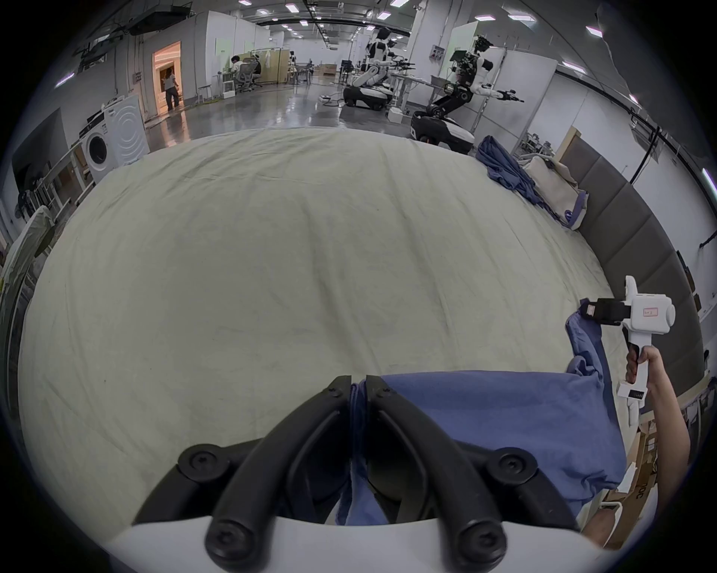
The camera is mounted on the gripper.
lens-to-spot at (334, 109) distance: 2.43 m.
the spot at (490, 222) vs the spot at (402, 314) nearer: The spot at (402, 314).
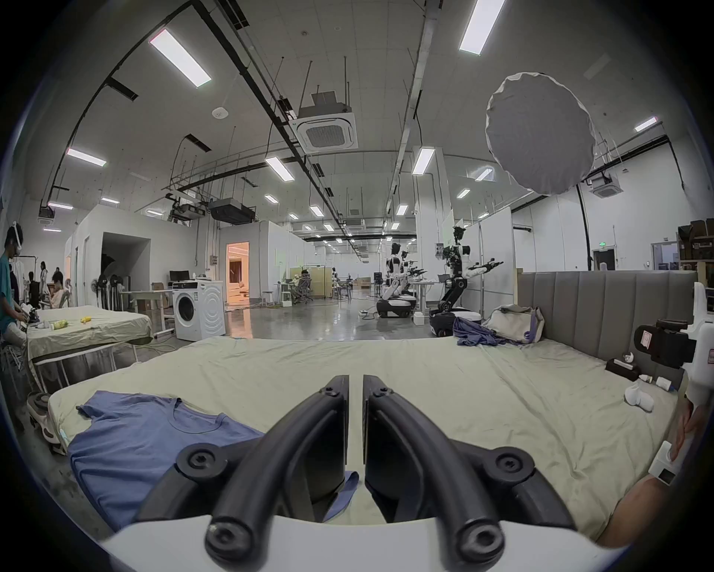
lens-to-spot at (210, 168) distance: 5.48 m.
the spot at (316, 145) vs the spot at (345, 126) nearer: The spot at (345, 126).
